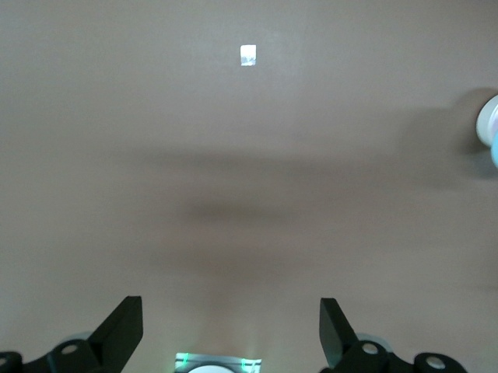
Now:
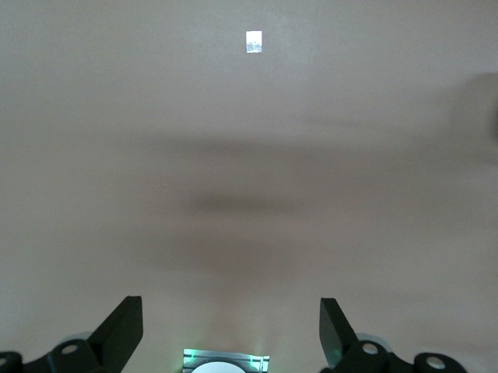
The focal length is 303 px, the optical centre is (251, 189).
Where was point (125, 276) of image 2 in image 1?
[120, 279]
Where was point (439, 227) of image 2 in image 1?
[423, 231]
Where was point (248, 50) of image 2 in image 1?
[242, 63]
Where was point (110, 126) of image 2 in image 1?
[109, 132]
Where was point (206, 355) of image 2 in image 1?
[198, 359]
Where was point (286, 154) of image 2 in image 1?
[278, 160]
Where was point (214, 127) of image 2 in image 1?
[209, 135]
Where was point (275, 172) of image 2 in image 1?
[267, 178]
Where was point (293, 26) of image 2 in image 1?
[285, 41]
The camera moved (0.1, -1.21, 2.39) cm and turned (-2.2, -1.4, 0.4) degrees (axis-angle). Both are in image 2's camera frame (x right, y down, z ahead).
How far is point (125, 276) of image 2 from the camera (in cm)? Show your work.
In image 1: (120, 279)
Lens distortion: small
Corrected for the turn = (120, 279) rotated by (2.2, 1.4, -0.4) degrees = (131, 267)
Disparity in y = 267 - 276 = -9 px, too small to triangulate
Depth by eye ≈ 62.4 cm
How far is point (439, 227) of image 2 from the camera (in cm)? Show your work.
In image 1: (423, 231)
Lens distortion: small
Corrected for the turn = (423, 231) rotated by (2.2, 1.4, -0.4) degrees = (432, 218)
Disparity in y = 218 - 227 = -9 px, too small to triangulate
Depth by eye ≈ 57.9 cm
